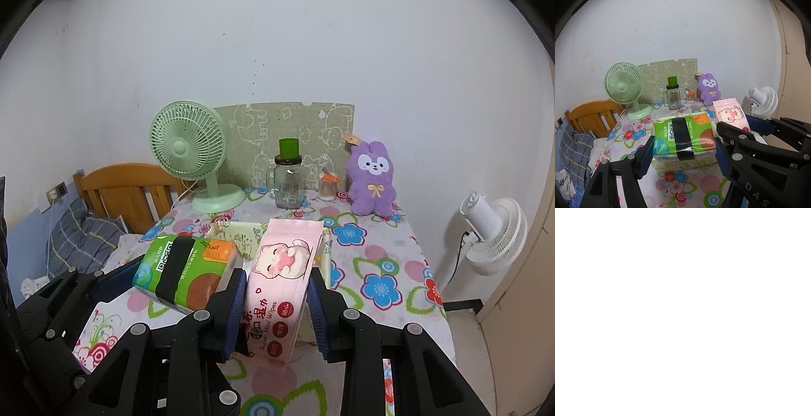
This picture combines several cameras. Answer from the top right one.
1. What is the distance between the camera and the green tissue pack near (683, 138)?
105 millimeters
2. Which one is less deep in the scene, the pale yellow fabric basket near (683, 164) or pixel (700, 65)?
The pale yellow fabric basket near (683, 164)
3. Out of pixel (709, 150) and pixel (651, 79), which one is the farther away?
Pixel (651, 79)
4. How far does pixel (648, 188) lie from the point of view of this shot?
188 millimeters
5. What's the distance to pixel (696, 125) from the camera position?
116 millimeters
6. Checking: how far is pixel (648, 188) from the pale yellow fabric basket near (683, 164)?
129 millimeters
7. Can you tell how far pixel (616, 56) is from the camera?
507 millimeters
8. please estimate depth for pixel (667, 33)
512 millimeters
